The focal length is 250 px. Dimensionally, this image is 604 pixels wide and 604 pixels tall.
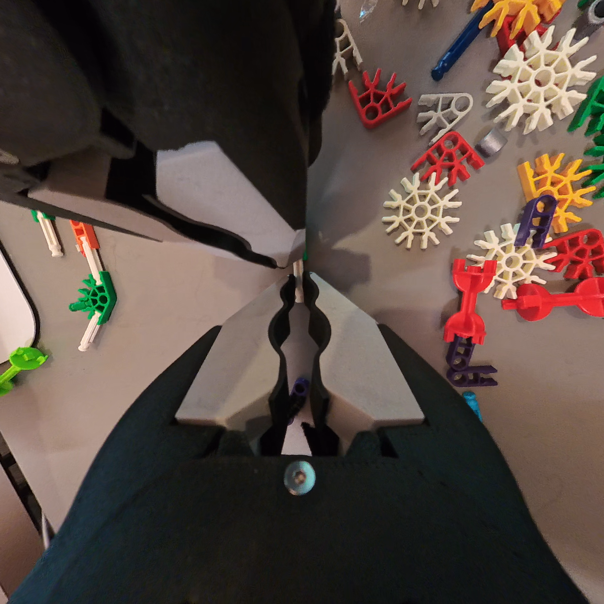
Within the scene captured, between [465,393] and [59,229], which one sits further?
[59,229]

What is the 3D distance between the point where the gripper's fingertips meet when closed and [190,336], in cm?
9.0

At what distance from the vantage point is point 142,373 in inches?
7.38

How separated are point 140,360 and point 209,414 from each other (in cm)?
15.5

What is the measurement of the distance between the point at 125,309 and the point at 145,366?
1.71 inches

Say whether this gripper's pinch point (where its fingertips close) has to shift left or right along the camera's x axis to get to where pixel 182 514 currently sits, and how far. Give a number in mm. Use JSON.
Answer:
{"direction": "left", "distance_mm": 21}

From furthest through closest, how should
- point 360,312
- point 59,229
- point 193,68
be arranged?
point 59,229, point 360,312, point 193,68

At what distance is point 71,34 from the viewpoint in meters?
0.025

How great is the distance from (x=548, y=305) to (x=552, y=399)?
0.060 m

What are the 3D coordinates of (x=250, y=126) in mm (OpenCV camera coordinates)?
(-7, -25, 37)

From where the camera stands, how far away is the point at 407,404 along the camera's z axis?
6.7cm

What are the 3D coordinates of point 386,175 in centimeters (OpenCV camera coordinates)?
(4.6, -6.8, 13.6)

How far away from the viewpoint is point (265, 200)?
2.34 inches

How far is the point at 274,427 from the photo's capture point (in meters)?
0.170

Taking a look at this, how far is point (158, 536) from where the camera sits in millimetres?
42

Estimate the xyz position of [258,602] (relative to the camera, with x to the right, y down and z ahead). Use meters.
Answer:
(-0.006, 0.043, 0.036)

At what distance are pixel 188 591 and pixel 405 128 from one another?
17.6 centimetres

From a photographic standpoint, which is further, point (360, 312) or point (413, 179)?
point (413, 179)

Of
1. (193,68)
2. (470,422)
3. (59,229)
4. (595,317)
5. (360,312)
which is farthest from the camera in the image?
(59,229)

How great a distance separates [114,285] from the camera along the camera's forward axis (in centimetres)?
17.8

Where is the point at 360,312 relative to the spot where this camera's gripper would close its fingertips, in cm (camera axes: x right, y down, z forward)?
(2.3, 2.0, -5.0)

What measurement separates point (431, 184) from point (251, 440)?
0.453 ft

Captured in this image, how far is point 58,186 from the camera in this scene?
61mm

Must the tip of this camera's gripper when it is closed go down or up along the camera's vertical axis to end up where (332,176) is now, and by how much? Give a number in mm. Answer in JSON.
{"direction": "up", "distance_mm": 54}

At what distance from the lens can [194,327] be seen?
0.173 m

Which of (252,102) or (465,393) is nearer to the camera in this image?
(252,102)

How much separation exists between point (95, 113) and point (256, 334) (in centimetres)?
6.8
